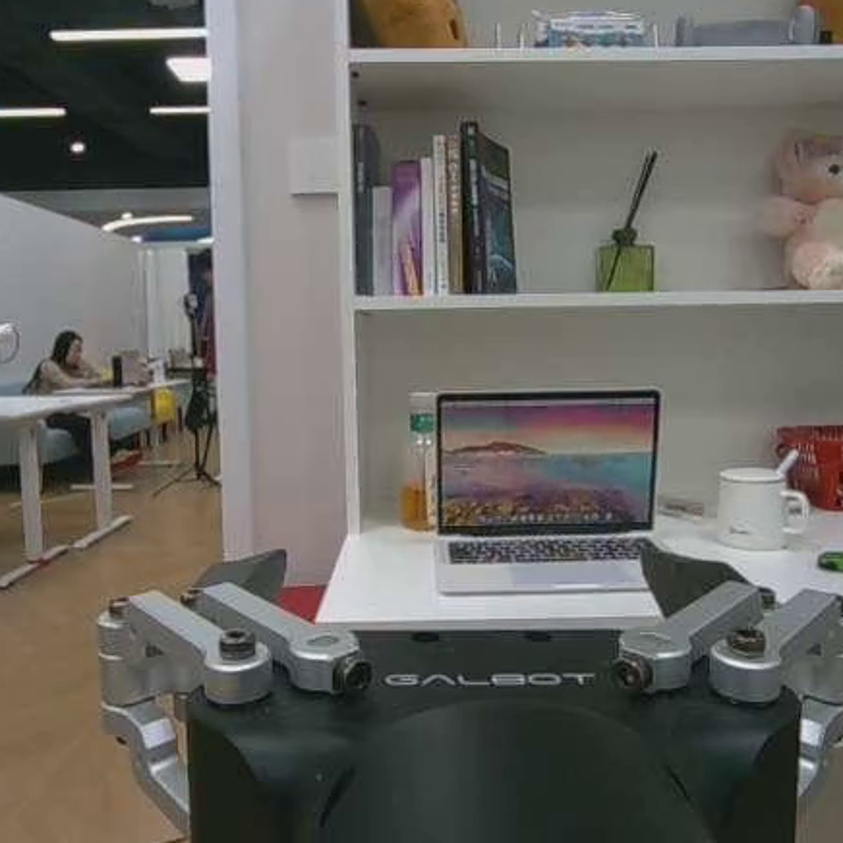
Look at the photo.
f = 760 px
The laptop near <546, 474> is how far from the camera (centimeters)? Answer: Estimated at 103.1cm.
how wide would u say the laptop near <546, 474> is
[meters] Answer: About 0.295m.
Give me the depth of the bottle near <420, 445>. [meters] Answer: Its depth is about 1.115m.
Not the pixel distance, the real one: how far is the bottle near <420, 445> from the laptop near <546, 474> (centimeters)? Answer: Looks like 19.3cm.
